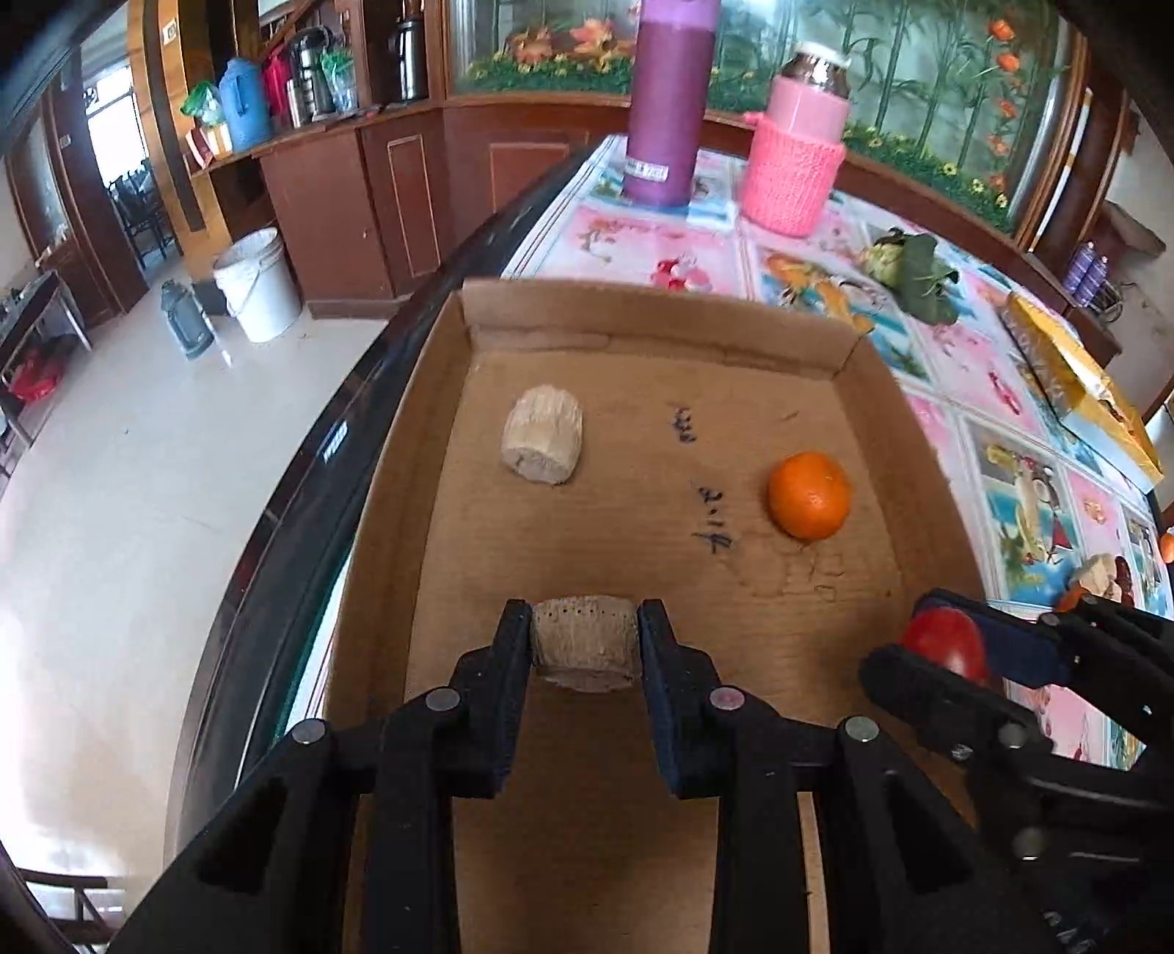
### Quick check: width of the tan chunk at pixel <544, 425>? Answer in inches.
About 1.1 inches.

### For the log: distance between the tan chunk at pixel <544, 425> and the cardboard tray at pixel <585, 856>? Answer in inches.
About 5.6 inches.

